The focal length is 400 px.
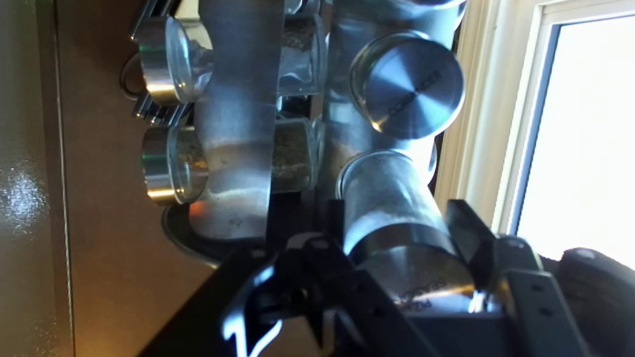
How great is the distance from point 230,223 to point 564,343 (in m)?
0.180

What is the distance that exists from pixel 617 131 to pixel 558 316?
0.494 m

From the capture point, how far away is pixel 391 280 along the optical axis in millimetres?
136

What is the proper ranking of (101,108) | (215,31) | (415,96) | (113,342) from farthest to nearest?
(113,342) → (101,108) → (215,31) → (415,96)

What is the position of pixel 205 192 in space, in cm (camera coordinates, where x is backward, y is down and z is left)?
(-23.1, 0.8, 6.4)

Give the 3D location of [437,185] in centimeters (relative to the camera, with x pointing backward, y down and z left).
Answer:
(-69.4, 1.2, -20.9)

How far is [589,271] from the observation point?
11.0cm

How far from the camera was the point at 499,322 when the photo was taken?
93mm

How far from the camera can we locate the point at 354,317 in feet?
0.280

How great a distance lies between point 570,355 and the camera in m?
0.072

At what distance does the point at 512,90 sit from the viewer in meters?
0.572

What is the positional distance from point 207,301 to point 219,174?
0.456ft

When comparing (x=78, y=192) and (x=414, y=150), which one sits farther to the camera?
(x=78, y=192)

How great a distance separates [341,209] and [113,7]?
0.534m

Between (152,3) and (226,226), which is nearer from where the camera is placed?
(226,226)

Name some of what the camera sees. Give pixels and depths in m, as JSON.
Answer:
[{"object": "coriander jar", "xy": [409, 88], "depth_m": 0.195}]

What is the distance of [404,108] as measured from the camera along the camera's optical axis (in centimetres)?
19.7

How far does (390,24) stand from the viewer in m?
0.207
